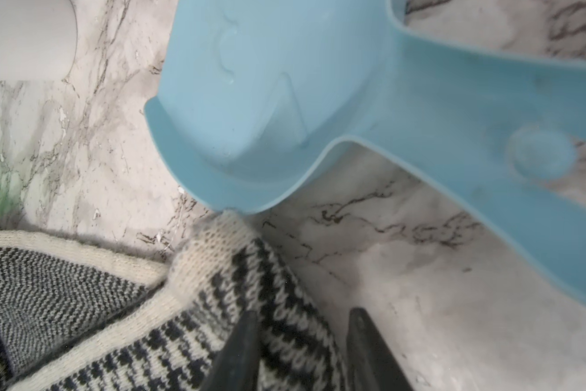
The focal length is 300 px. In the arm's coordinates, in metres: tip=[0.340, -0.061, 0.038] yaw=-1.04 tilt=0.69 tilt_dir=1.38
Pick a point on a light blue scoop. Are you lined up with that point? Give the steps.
Light blue scoop: pixel (297, 70)
Where the gripper would land if lowered vertically: (339, 289)
Offset right in the image ≈ -0.018 m
Offset up in the image ≈ 0.085 m
Image right, in the arm's axes = (cos(yaw), sin(yaw)) = (cos(-1.04), sin(-1.04)) = (0.506, -0.862)
Image up, in the arm's axes = (-sin(yaw), cos(yaw)) = (0.862, 0.506)
Move = offset right × image right + offset up × image up = -0.018 × (0.506, -0.862) + 0.085 × (0.862, 0.506) = (0.064, 0.059) m
Target = tip + move = (0.340, -0.061) + (0.064, 0.059) = (0.404, -0.002) m
Length of the move = √(0.064² + 0.059²) = 0.087 m
Lined up (within 0.02 m)? 0.087 ≥ 0.02, so no
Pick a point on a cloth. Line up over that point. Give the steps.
Cloth: pixel (57, 321)
Where the gripper would land if lowered vertically: (339, 289)
Offset right in the image ≈ -0.257 m
Offset up in the image ≈ -0.086 m
Image right, in the arm's axes = (cos(yaw), sin(yaw)) = (cos(-1.04), sin(-1.04)) = (0.506, -0.862)
Image up, in the arm's axes = (-sin(yaw), cos(yaw)) = (0.862, 0.506)
Move = offset right × image right + offset up × image up = -0.257 × (0.506, -0.862) + (-0.086) × (0.862, 0.506) = (-0.204, 0.178) m
Target = tip + move = (0.340, -0.061) + (-0.204, 0.178) = (0.136, 0.117) m
Length of the move = √((-0.204)² + 0.178²) = 0.271 m
Lined up to begin with (within 0.02 m)? 0.271 ≥ 0.02, so no
